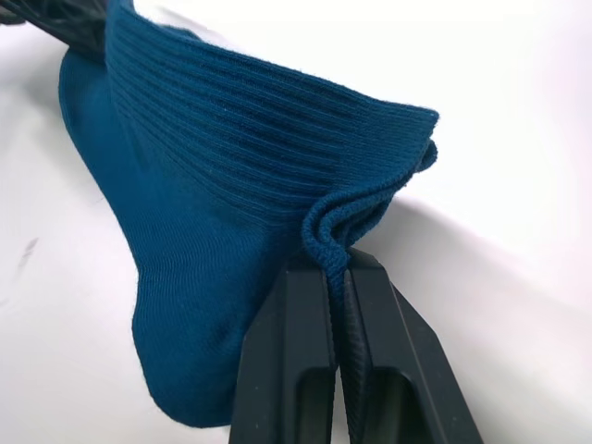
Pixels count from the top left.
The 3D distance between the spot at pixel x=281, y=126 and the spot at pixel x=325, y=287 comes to four centimetres.
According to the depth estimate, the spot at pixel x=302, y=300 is seven centimetres from the camera.
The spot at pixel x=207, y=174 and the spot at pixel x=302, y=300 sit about five centimetres from each other.
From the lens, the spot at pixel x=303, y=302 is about seven centimetres away.
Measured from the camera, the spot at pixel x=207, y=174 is ten centimetres away.
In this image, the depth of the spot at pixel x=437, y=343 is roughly six centimetres.
